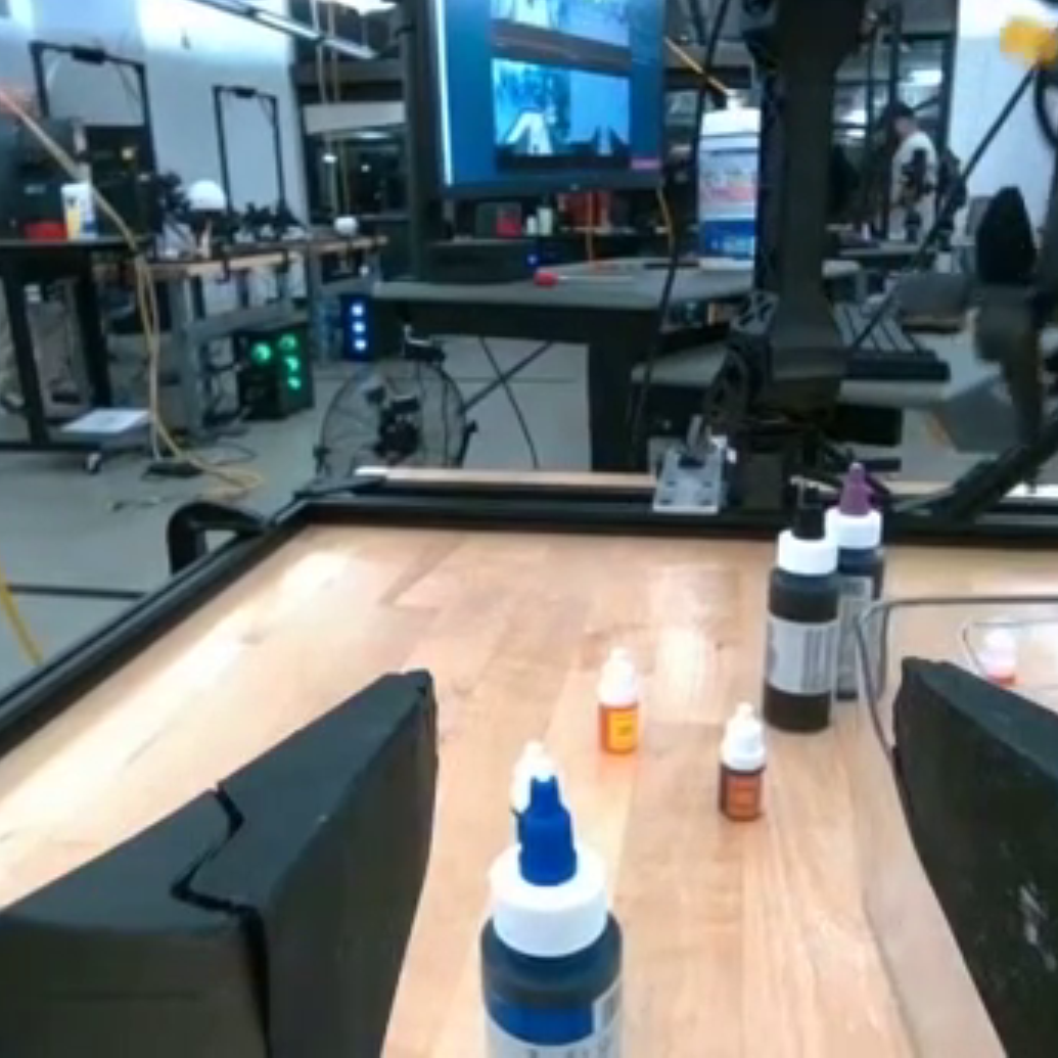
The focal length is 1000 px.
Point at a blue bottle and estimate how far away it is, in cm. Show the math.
Position in the image: (553, 930)
Edges: (492, 910), (608, 910)
Size in pixels = 608 - 492 = 116 px
True size ~ 2.7 cm
Depth = focal length * true size / size in pixels = 1000 * 2.7 / 116 = 23.3 cm
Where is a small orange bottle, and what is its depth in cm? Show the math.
Position in the image: (614, 676)
Edges: (619, 648), (619, 752)
Size in pixels = 752 - 648 = 104 px
True size ~ 5.2 cm
Depth = focal length * true size / size in pixels = 1000 * 5.2 / 104 = 50.0 cm
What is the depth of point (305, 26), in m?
4.932
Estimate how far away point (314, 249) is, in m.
4.496
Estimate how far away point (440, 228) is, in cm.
123.2
